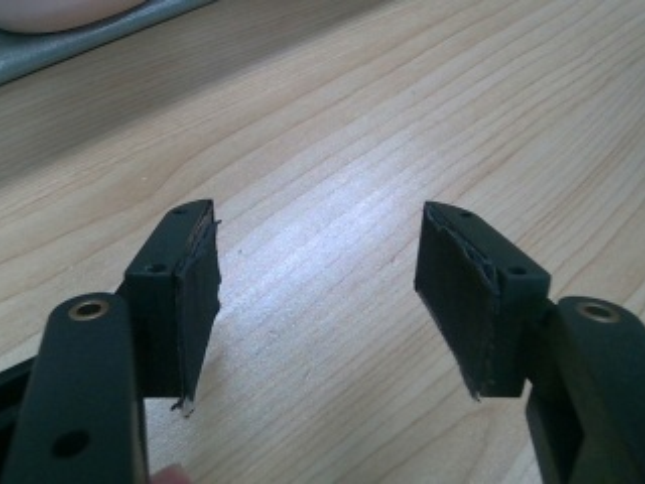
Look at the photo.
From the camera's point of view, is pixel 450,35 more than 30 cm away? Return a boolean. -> false
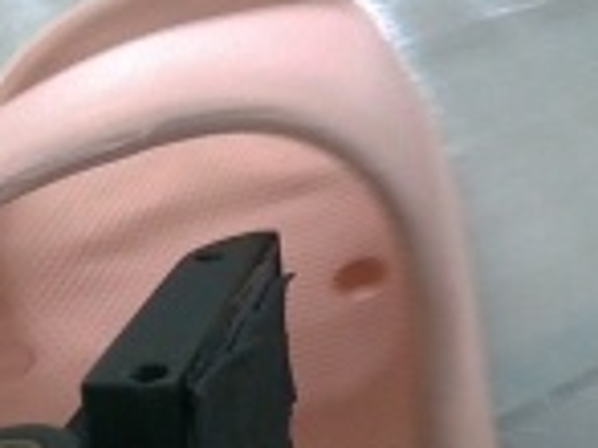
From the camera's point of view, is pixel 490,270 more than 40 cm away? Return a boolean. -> false
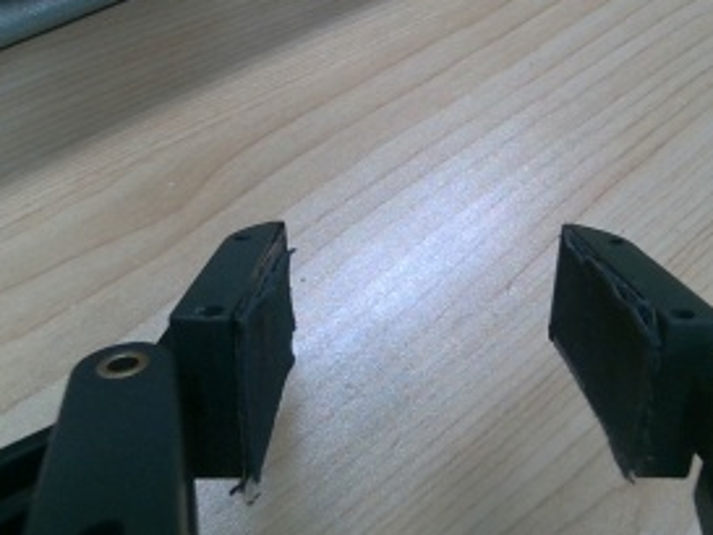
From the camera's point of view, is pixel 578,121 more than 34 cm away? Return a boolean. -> false
